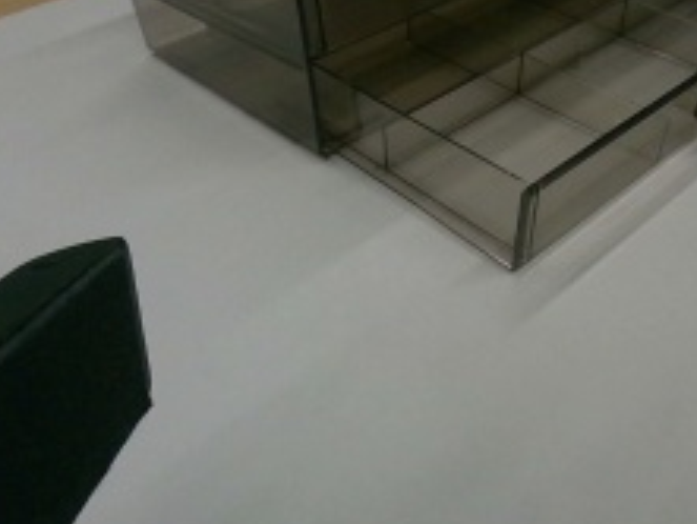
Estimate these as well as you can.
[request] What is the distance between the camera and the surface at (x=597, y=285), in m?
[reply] Approx. 0.203 m.
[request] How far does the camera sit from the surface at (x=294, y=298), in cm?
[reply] Approx. 21.4 cm.
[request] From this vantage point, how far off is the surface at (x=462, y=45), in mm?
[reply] Approx. 287 mm.
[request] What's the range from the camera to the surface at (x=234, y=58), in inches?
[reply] Approx. 11.1 in.
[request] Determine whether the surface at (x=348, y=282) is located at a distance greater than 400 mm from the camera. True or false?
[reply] False.
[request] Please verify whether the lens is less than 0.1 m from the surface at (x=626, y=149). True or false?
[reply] False.
